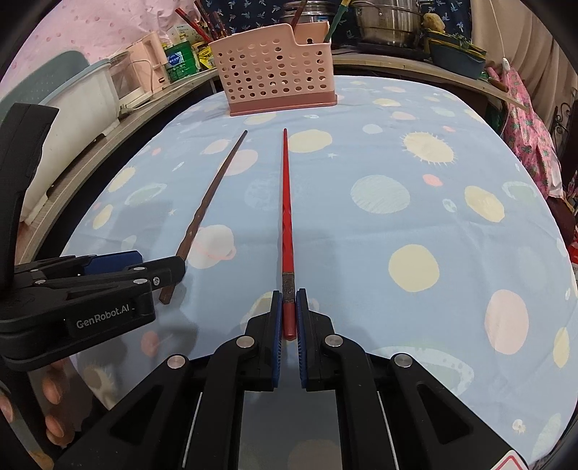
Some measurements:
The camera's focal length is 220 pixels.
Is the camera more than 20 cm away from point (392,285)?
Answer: nope
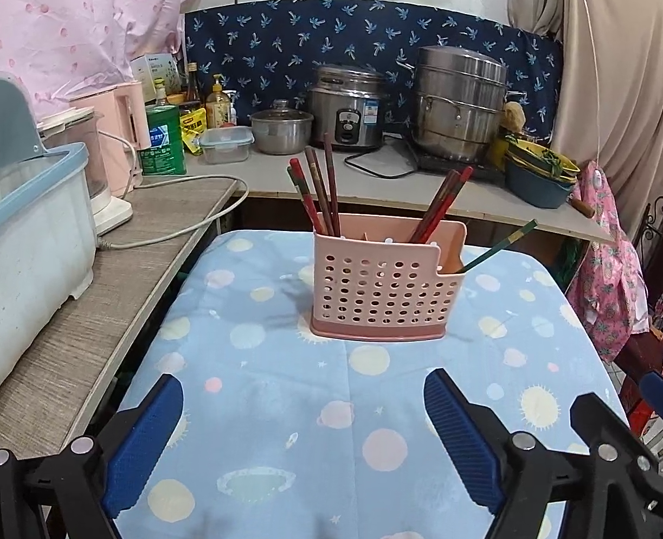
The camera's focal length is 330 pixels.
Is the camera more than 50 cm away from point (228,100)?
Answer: yep
